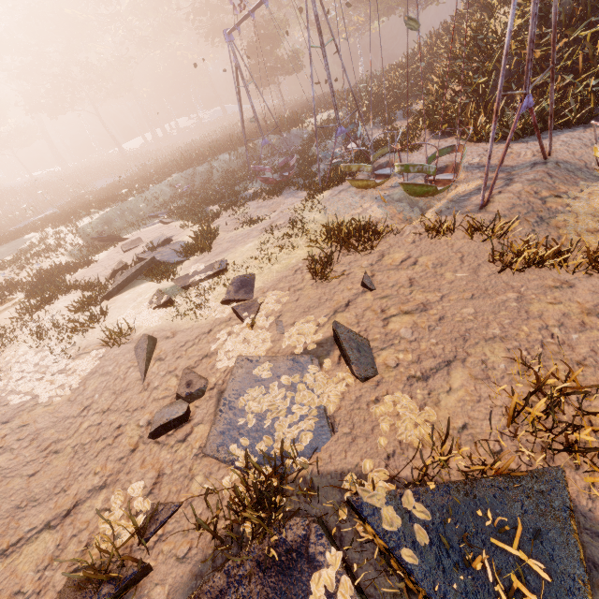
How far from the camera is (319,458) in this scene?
11.4 feet

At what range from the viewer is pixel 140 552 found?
3.26 metres

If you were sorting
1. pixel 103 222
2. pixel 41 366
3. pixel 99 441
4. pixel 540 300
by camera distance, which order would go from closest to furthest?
pixel 540 300, pixel 99 441, pixel 41 366, pixel 103 222

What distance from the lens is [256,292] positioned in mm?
6910

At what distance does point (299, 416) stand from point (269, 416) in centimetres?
43

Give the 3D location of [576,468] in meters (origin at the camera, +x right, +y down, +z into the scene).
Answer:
(2.48, 1.51, 2.69)

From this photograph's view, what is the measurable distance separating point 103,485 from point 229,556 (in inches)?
95.6

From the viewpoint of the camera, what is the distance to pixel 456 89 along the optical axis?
494 inches

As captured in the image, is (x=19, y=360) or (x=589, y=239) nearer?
(x=589, y=239)

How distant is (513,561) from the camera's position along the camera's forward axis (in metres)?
2.20

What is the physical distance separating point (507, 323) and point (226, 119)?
83287 millimetres

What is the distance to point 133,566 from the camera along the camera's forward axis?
2.99 meters

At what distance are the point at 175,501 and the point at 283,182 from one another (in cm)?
1317

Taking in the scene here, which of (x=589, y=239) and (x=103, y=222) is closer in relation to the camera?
(x=589, y=239)

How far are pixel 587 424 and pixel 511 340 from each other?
3.94 ft

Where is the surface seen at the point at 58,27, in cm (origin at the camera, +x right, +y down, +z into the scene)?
(-3234, -3648, 4019)

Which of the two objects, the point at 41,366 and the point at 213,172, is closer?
the point at 41,366

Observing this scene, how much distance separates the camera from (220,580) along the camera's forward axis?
9.14 feet

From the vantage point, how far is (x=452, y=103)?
12.1 metres

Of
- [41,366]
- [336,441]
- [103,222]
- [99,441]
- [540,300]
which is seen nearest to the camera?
[336,441]

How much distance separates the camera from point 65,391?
237 inches

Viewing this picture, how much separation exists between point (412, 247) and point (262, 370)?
409 centimetres

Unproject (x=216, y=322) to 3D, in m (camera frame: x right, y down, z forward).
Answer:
(-1.78, 0.49, 6.43)
